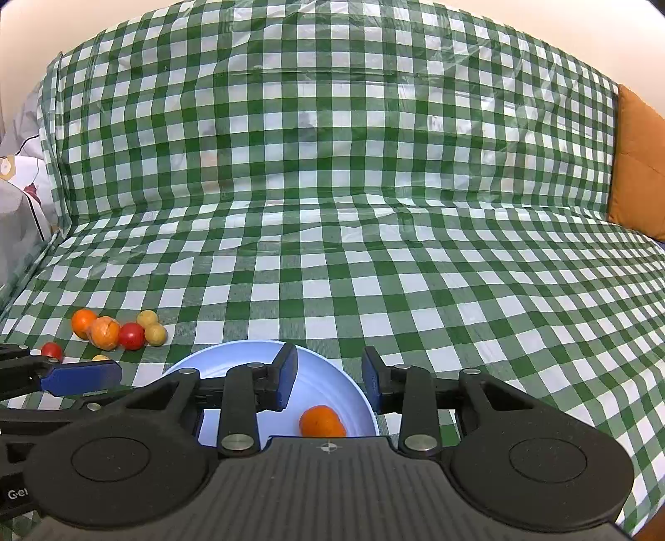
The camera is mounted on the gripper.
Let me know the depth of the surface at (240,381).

Approx. 84 millimetres.

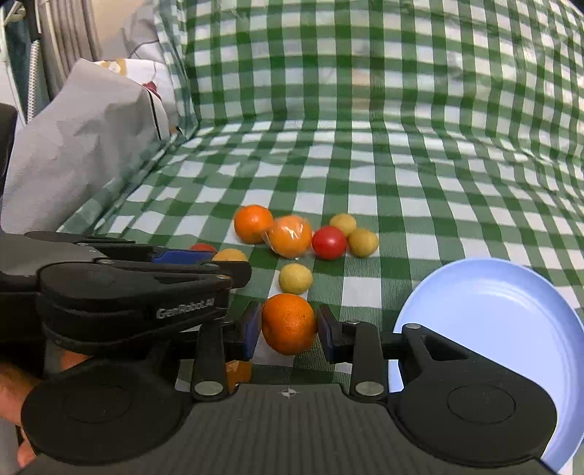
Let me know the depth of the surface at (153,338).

Approx. 84 millimetres.

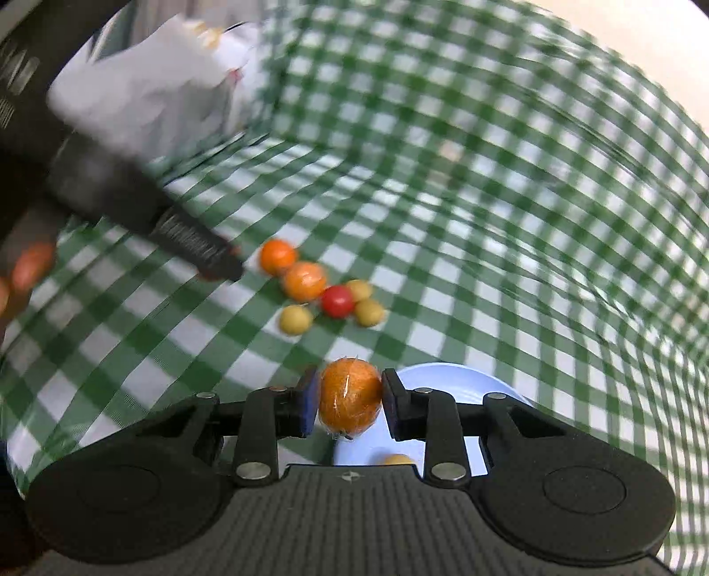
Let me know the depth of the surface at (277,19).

Approx. 429 millimetres.

